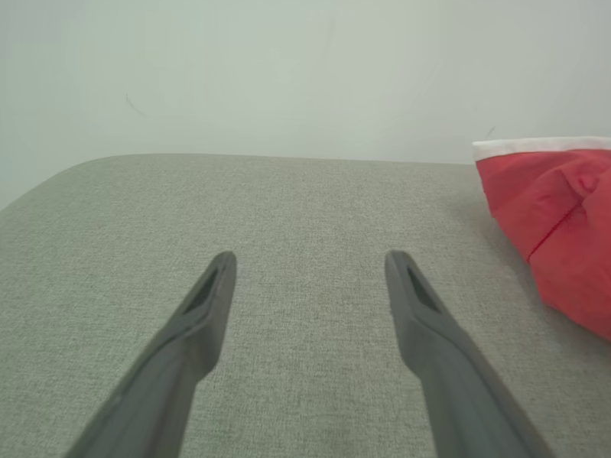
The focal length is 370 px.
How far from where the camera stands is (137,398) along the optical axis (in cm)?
6.3

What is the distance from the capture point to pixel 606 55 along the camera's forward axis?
54.5 cm

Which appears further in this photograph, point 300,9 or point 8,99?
point 8,99

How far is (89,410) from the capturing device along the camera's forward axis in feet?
0.589

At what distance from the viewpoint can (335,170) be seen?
41.9 cm

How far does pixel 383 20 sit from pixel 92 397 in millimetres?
578

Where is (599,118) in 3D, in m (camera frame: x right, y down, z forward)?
(0.477, -0.181, 0.589)

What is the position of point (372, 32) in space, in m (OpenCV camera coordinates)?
(0.099, -0.289, 0.554)

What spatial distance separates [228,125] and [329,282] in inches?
18.00

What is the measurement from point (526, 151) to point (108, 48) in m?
0.605

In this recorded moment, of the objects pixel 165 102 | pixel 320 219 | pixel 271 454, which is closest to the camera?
pixel 271 454

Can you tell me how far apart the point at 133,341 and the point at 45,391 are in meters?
0.050

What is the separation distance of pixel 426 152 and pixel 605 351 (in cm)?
47.4

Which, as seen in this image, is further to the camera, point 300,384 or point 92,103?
point 92,103

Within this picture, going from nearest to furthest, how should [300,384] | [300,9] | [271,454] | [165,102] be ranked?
1. [271,454]
2. [300,384]
3. [300,9]
4. [165,102]

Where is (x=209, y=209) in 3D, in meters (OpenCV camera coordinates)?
(-0.086, -0.018, 0.336)

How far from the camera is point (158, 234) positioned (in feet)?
0.991

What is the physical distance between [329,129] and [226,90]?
176 mm

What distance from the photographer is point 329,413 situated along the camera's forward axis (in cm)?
17.9

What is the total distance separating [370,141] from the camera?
0.630 m

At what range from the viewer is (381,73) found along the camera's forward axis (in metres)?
0.580

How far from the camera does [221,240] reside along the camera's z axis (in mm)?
292
